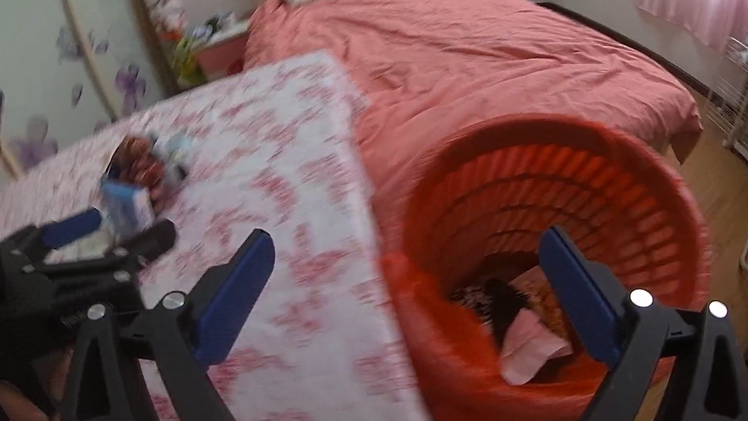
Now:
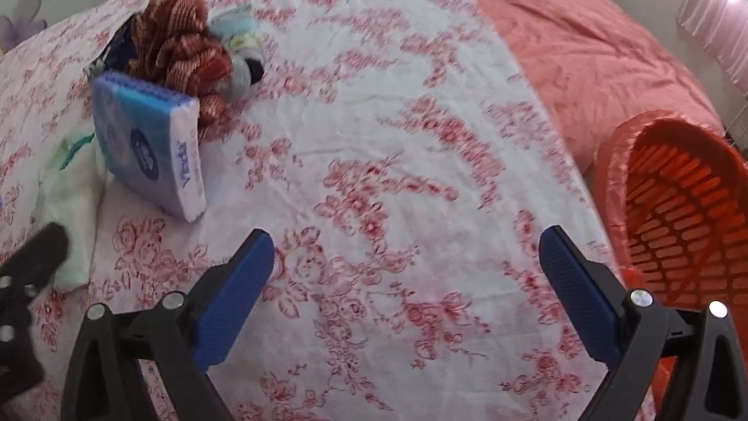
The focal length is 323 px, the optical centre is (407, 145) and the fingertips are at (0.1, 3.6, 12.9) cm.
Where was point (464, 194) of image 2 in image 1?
[271, 218]
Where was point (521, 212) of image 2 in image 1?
[299, 225]
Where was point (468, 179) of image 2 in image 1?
[275, 210]
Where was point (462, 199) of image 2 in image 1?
[269, 221]
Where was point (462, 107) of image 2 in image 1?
[287, 167]
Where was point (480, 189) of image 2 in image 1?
[280, 214]
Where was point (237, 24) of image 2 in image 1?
[175, 144]
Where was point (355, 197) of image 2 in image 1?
[219, 228]
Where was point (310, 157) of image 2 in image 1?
[203, 212]
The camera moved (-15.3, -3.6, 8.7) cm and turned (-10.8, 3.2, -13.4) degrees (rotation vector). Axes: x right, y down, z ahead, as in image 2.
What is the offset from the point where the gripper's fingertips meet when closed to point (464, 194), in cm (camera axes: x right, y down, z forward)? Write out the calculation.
In image 1: (271, 218)
Lens distortion: too large to triangulate
Depth ≈ 14.5 cm
Right of the camera = (x − centre x) × depth / focal length = (464 − 407) × 14.5 / 323 = 2.6 cm
Down from the camera = (y − centre y) × depth / focal length = (194 − 145) × 14.5 / 323 = 2.2 cm
From the fingertips = (right, down, depth) − fingertips = (2.6, 2.2, 14.5) − (0.1, 3.6, 12.9) = (2.5, -1.4, 1.6) cm
Between the fingers? no
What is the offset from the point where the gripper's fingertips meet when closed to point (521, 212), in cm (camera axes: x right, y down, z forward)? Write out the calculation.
In image 1: (299, 225)
Lens distortion: small
Corrected for the turn = (299, 225) rotated by (10.8, -3.2, 13.4) degrees = (272, 135)
Parallax in x = 272 − 521 = -249 px
Pixels from centre = 272 − 407 = -135 px
Depth = (focal length × move right − pixels from centre × move ahead) / parallax = (323 × (-15.3) − (-135) × 8.7) / (-249) = (-4941.9 − (-1174.5)) / (-249) = -3767.4 / (-249) = 15.1 cm
Right of the camera ≈ 5.7 cm
Down from the camera ≈ 3.3 cm
From the fingertips = (right, down, depth) − fingertips = (5.7, 3.3, 15.1) − (0.1, 3.6, 12.9) = (5.6, -0.3, 2.2) cm
Between the fingers? no
